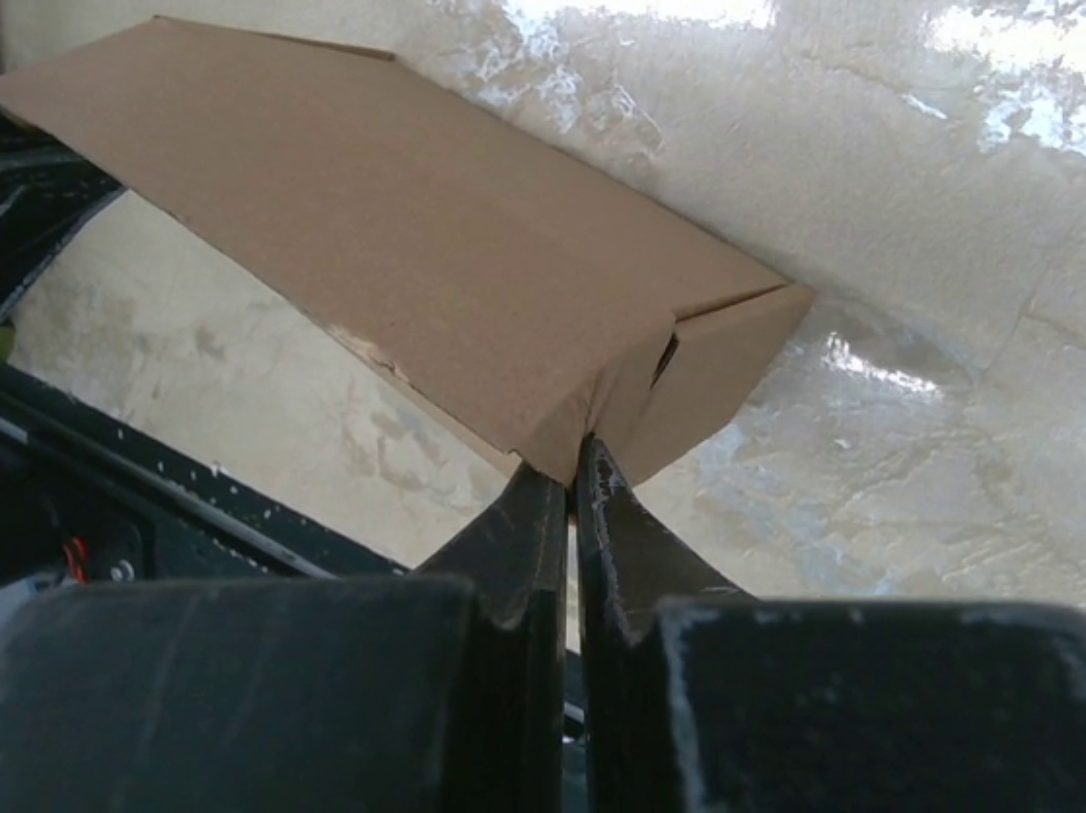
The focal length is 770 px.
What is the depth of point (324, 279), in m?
0.146
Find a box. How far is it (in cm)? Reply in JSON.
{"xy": [528, 296], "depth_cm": 15.0}
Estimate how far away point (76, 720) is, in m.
0.030
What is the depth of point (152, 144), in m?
0.175
